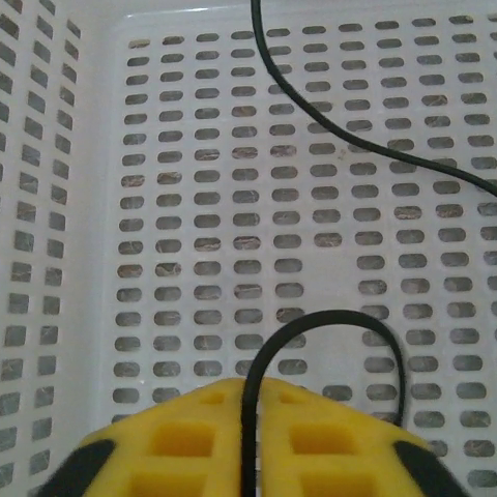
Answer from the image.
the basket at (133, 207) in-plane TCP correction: 5.0 cm to the left, then 1.4 cm up
